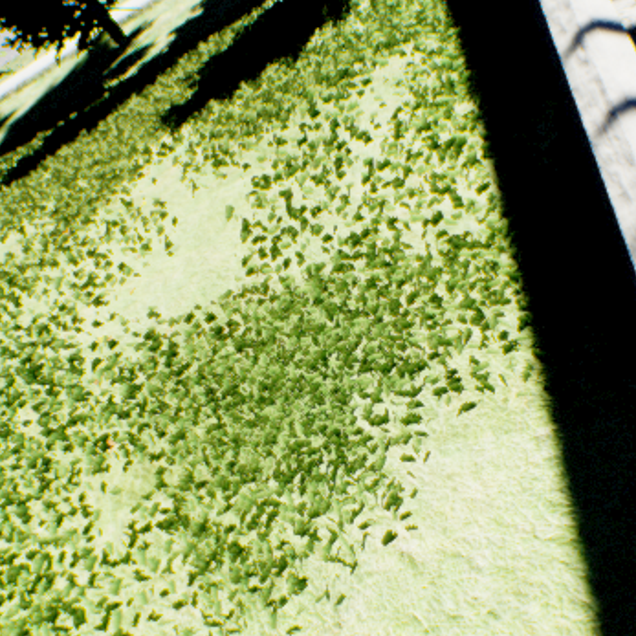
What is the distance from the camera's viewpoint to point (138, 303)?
6.29 meters

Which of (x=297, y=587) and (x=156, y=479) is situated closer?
(x=297, y=587)

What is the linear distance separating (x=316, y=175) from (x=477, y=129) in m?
1.62

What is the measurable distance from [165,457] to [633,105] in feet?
12.5

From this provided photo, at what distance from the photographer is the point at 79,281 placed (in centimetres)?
736

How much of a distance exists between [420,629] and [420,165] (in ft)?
12.4

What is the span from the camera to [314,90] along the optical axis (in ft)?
24.7

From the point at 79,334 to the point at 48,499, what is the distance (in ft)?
6.92

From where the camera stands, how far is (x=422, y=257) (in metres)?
4.46

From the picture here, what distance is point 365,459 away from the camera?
11.7 ft

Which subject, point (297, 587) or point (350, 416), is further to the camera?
point (350, 416)

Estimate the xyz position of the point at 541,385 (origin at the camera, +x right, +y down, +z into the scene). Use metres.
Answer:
(1.30, 0.41, 3.35)

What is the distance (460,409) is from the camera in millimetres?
3459

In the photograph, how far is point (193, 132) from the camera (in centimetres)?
875

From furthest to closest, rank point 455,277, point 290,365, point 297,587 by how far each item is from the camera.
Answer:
point 290,365 → point 455,277 → point 297,587

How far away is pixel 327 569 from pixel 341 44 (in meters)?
6.96

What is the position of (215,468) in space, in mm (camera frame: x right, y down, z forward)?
(-721, 1077, 4056)

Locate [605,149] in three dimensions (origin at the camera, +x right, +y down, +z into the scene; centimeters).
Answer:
(144, -82, 302)

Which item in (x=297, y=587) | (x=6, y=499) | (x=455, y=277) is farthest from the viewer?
(x=6, y=499)

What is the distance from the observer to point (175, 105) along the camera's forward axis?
10.3 meters

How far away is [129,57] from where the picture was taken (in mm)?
16093

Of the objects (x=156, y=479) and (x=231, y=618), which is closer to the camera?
(x=231, y=618)

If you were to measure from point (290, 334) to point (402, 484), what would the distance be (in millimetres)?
1657
